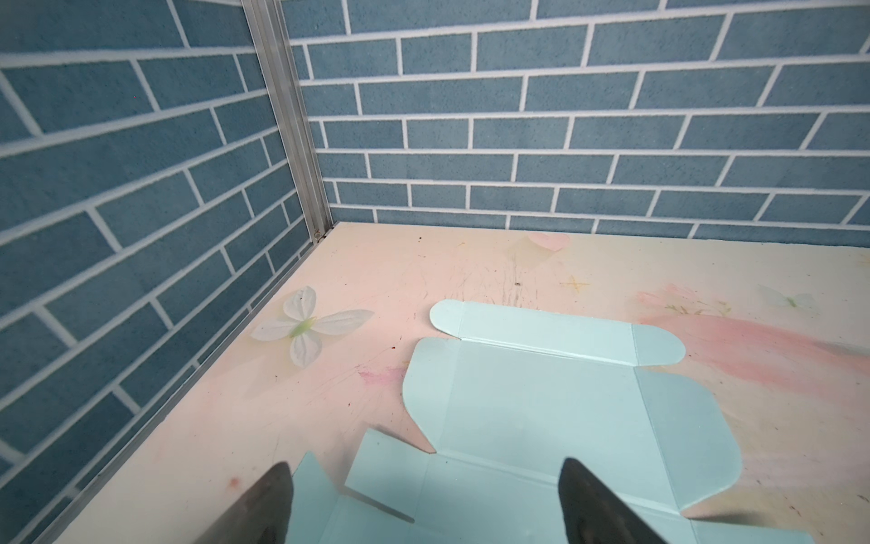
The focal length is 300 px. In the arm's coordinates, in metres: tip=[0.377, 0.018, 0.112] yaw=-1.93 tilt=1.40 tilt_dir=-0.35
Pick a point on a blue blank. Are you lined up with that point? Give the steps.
Blue blank: at (542, 414)
Where the gripper would land, going straight down: below the image
Gap right in the image ≈ 0.087 m
Gap up in the image ≈ 0.086 m
Image right, in the arm's axes = (cos(yaw), sin(yaw)) = (cos(-1.93), sin(-1.93)) = (-0.352, -0.936)
Image up, in the arm's axes = (-sin(yaw), cos(yaw)) = (0.936, -0.352)
Move = gap right × image right + gap up × image up = 0.087 × (-0.352, -0.936) + 0.086 × (0.936, -0.352) = (0.050, -0.112) m
Goal = tip + move = (0.377, 0.018) + (0.050, -0.112) = (0.427, -0.094) m
Length of the move = √(0.050² + (-0.112)²) = 0.123 m
Lined up (within 0.02 m)? 0.123 ≥ 0.02, so no
